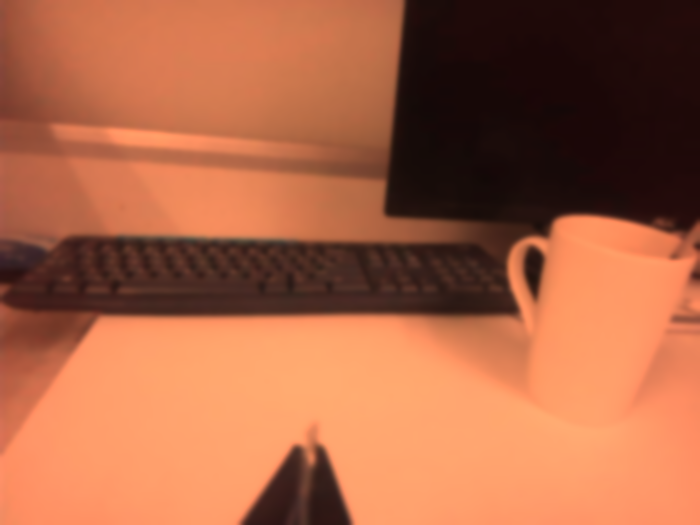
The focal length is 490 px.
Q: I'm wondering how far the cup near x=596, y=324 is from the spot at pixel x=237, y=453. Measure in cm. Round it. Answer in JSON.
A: {"result_cm": 22}
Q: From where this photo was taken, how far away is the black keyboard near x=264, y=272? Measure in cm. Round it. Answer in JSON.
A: {"result_cm": 44}
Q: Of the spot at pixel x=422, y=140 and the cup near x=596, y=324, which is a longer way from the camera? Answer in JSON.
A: {"result": "spot at pixel x=422, y=140"}
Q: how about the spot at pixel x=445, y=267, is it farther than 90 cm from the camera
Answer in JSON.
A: {"result": false}
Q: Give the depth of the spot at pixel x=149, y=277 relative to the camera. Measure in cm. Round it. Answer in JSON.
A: {"result_cm": 42}
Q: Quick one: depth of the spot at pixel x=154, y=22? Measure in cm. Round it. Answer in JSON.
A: {"result_cm": 55}
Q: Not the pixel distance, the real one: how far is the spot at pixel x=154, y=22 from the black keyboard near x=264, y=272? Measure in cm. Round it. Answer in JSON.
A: {"result_cm": 32}
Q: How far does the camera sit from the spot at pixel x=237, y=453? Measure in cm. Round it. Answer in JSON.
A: {"result_cm": 28}
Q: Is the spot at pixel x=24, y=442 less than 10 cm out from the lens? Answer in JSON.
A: {"result": false}
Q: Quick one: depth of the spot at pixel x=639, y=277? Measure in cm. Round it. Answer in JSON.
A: {"result_cm": 28}
